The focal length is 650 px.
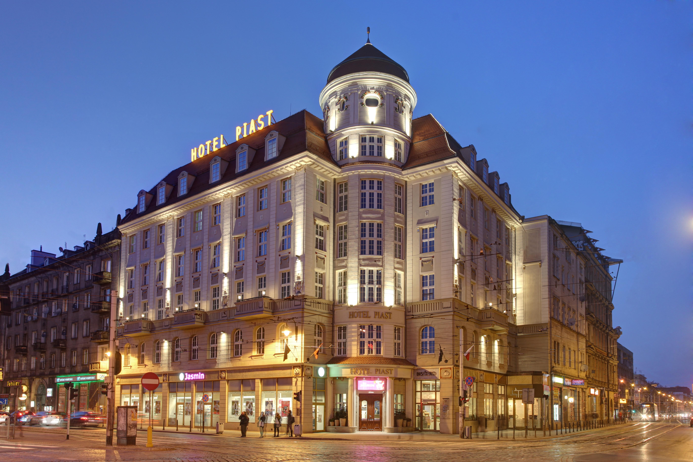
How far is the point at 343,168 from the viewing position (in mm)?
51781

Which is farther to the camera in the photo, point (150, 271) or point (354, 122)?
point (150, 271)

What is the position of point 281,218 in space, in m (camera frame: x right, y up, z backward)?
(-5.02, 1.00, -50.69)

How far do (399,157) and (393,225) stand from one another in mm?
6391

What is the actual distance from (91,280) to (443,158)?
142 ft

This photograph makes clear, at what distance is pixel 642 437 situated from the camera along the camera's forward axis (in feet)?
145

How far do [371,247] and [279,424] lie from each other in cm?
1501

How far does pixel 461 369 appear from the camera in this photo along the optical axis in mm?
41719

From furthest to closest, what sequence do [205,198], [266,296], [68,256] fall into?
[68,256] > [205,198] > [266,296]

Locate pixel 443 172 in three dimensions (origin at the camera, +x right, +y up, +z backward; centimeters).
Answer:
(750, 453, -5041)

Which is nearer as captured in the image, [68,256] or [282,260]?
[282,260]

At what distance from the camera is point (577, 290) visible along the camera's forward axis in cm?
7681

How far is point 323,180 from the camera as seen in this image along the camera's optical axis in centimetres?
5194

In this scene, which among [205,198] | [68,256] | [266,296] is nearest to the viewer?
[266,296]

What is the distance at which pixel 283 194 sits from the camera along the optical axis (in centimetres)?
5169

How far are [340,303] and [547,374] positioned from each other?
22.0 metres

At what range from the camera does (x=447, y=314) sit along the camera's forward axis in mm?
47375

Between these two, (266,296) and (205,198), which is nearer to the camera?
(266,296)

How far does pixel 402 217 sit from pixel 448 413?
1527 centimetres

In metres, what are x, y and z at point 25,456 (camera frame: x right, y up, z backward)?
(-11.48, -8.09, -23.45)

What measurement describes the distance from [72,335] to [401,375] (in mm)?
43539

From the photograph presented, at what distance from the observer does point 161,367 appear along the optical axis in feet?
192

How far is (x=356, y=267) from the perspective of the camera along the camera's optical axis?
49312 millimetres
